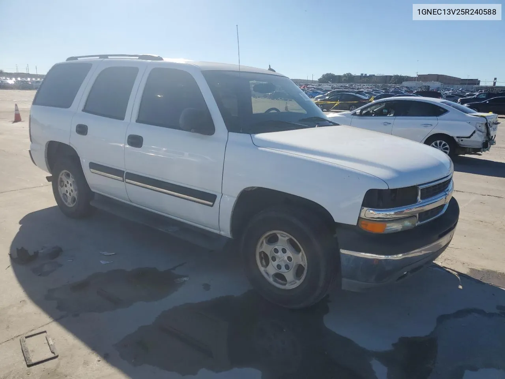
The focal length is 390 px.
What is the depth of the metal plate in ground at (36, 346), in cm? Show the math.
Endpoints: (22, 353), (53, 343)
Real size ≈ 23.4 cm
Apparent size = √((53 - 22)² + (353 - 343)²) = 33 px
Distance from the camera = focal length × real size / apparent size = 390 × 23.4 / 33 = 276.5 cm
